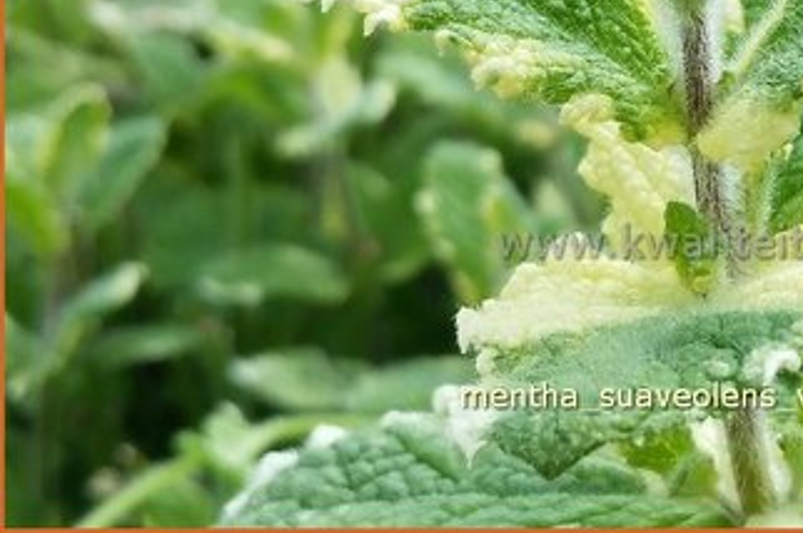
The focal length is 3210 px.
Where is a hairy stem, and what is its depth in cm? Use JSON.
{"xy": [726, 232], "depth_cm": 20.5}
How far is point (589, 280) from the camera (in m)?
0.204
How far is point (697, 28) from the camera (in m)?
0.196
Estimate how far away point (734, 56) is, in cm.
20.2
